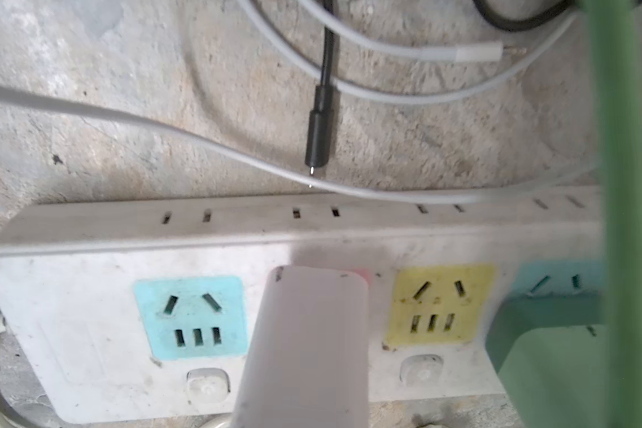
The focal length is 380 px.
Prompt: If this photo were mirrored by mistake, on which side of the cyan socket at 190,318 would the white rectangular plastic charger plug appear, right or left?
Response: left

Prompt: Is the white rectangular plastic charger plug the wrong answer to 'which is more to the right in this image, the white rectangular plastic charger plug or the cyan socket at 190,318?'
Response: no

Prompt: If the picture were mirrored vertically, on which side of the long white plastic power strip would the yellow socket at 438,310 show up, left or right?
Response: right

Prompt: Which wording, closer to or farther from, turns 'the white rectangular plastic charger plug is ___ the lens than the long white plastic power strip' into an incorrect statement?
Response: farther from

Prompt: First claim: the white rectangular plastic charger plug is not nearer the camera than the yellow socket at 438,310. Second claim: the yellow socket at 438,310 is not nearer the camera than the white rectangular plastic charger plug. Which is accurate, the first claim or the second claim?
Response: the second claim

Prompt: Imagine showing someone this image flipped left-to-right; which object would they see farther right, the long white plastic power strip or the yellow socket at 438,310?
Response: the long white plastic power strip

